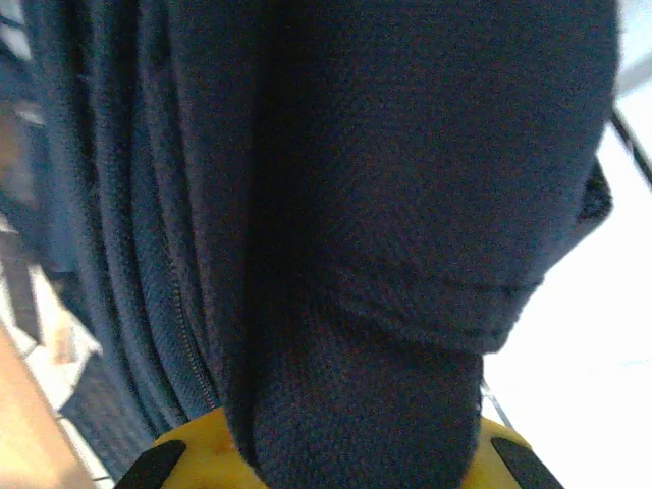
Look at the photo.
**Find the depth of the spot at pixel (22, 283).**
The spot at pixel (22, 283) sits about 18.3 in away.

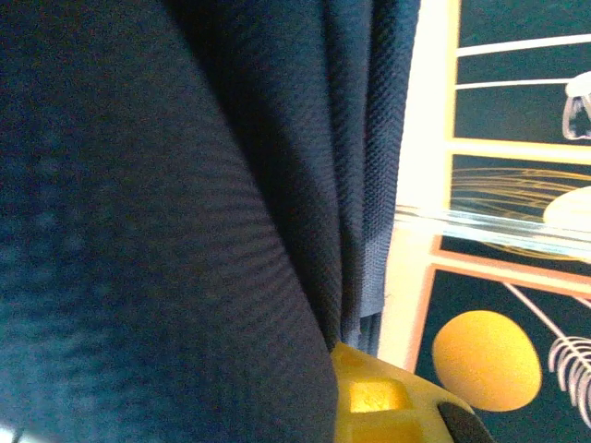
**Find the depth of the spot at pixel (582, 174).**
The spot at pixel (582, 174) sits about 21.1 in away.

